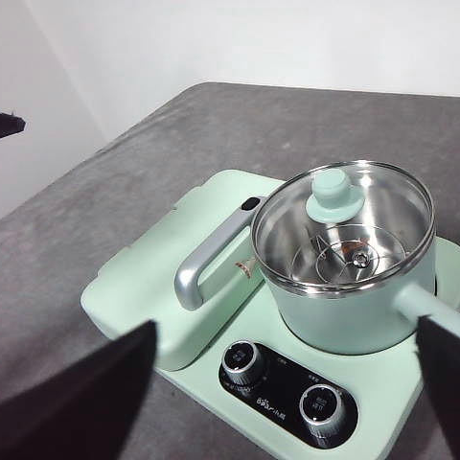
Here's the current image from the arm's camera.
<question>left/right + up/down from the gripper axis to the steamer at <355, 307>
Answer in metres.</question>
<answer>Shift 0.051 m to the right and 0.100 m down.</answer>
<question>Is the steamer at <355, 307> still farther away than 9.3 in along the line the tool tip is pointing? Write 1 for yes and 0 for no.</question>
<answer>0</answer>
